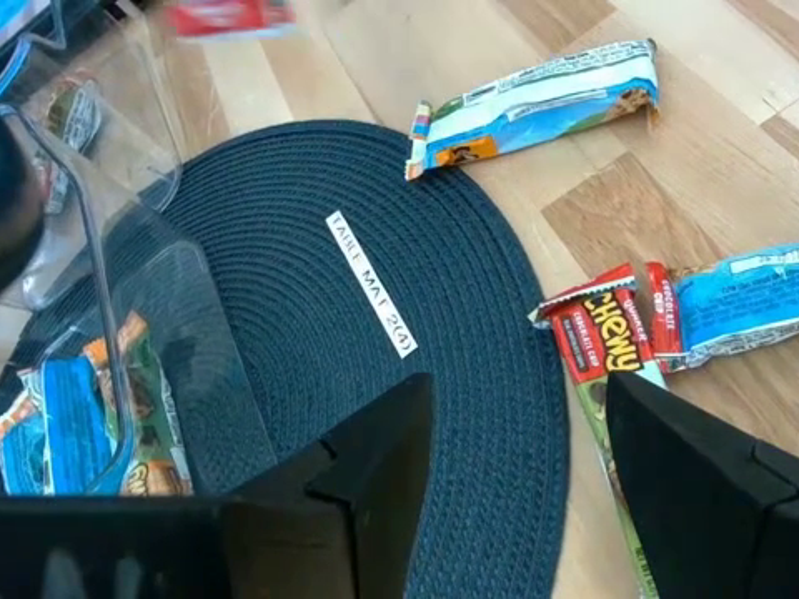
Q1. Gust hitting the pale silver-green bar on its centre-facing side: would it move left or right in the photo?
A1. right

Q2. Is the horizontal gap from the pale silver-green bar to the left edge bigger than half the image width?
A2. yes

